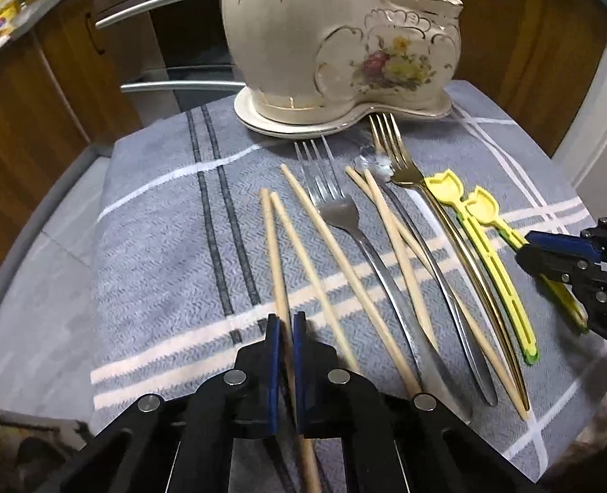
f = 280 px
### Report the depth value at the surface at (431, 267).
approx. 14.1 centimetres

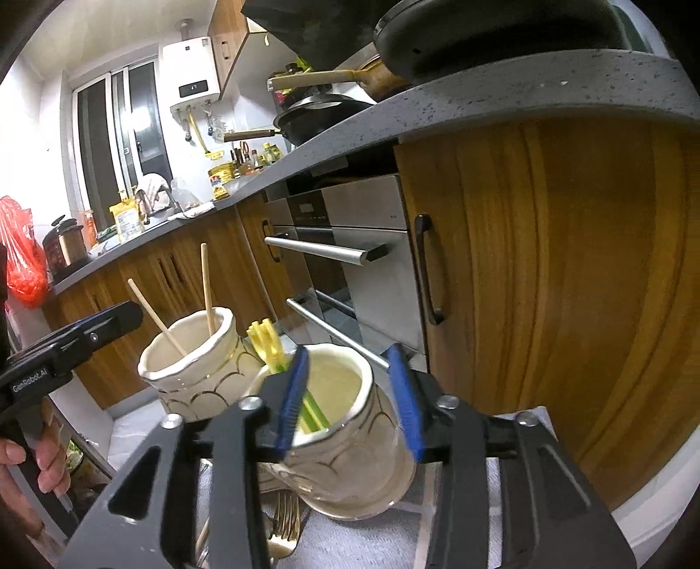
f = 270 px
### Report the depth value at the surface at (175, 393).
approx. 13.0 centimetres

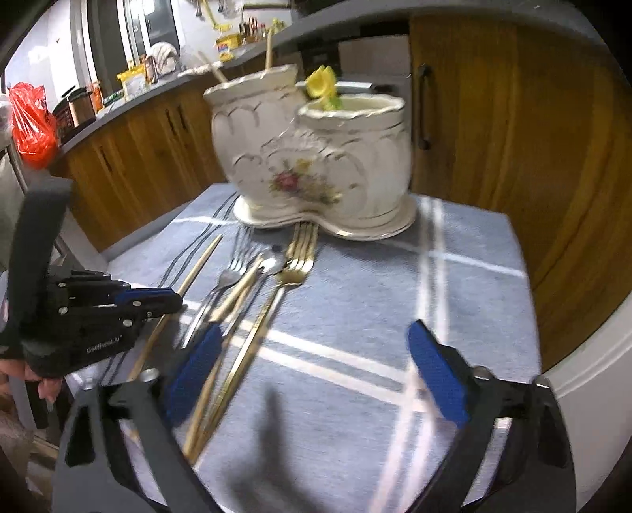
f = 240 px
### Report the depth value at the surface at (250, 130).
approx. 15.9 centimetres

